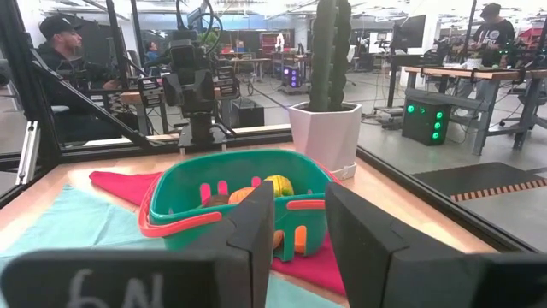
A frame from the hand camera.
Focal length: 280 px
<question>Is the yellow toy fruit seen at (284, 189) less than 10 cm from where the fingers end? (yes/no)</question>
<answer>No.</answer>
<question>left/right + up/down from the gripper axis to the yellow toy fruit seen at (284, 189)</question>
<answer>0.5 cm to the right, 13.2 cm down.</answer>
